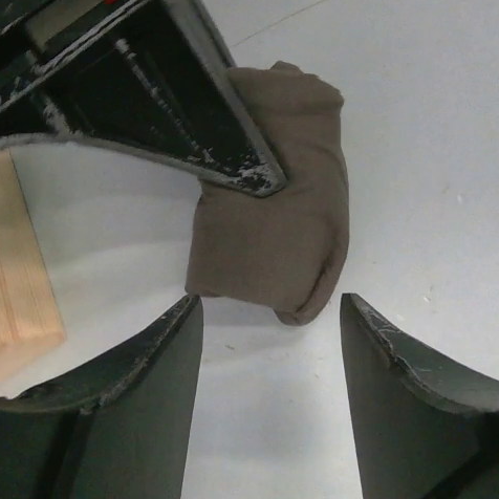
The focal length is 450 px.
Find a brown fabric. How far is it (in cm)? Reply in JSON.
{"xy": [267, 257], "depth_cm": 18.5}
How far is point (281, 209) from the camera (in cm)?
18.3
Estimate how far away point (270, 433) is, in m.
0.23
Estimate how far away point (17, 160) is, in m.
0.34
